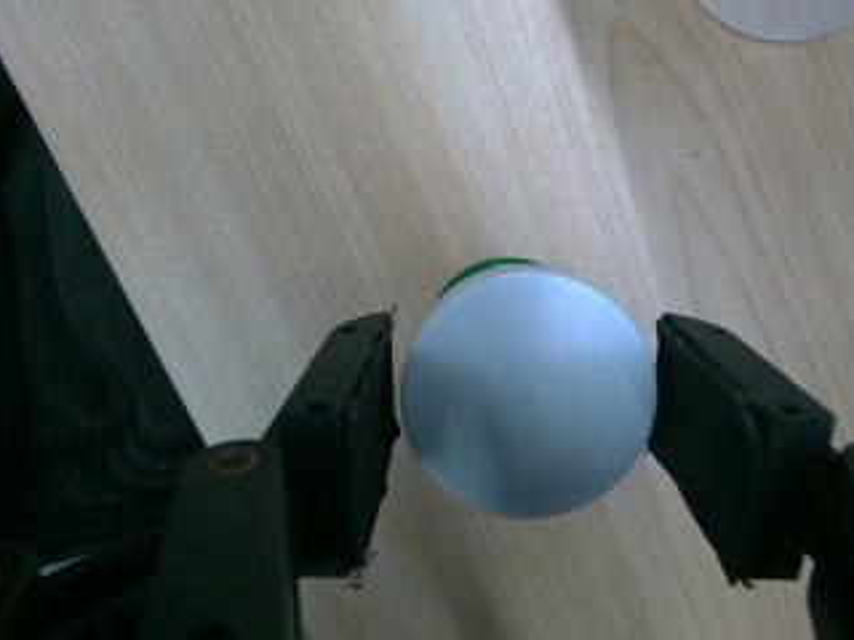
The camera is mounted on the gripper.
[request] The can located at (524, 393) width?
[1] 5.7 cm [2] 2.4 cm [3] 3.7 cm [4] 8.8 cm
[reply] 3
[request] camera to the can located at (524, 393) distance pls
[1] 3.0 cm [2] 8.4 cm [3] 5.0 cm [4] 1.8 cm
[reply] 2
